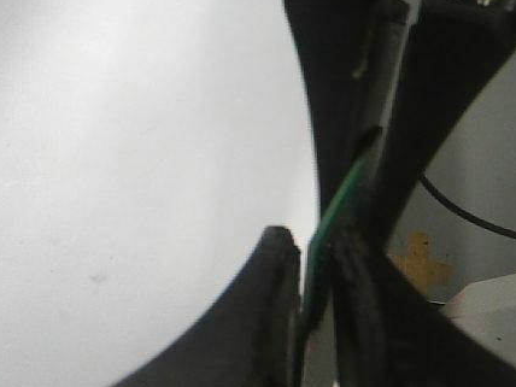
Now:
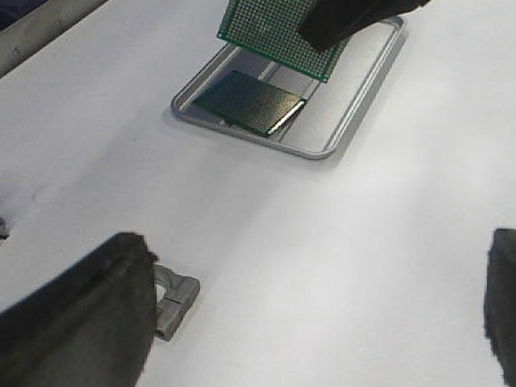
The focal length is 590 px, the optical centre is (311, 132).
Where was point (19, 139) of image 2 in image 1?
out of view
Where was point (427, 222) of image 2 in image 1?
[203, 7]
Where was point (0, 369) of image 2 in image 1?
on the gripper
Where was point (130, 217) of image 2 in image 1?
out of view
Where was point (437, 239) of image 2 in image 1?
[215, 25]
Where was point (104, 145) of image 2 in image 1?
out of view
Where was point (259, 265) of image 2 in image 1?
out of view
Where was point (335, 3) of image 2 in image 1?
out of view
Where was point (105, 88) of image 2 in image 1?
out of view
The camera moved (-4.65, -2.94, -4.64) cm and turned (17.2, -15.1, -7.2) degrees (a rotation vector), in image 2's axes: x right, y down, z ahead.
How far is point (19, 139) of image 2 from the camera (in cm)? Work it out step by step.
In image 1: out of view, so can't triangulate
Depth ≈ 46.5 cm
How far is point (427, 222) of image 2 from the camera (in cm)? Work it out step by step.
In image 1: (203, 7)
Lens distortion: small
Without the rotation = (203, 7) rotated by (-17.2, 15.1, 7.2) degrees = (366, 185)
Shift in x = 366 - 427 = -61 px
Pixels from centre = 366 - 311 = 55 px
Depth = (focal length · move right - pixels from centre · move ahead) / shift = (590 · (-4.65) - 55 · (-4.64)) / (-61) = (-2743.5 - (-255.2)) / (-61) = -2488.3 / (-61) = 40.8 cm
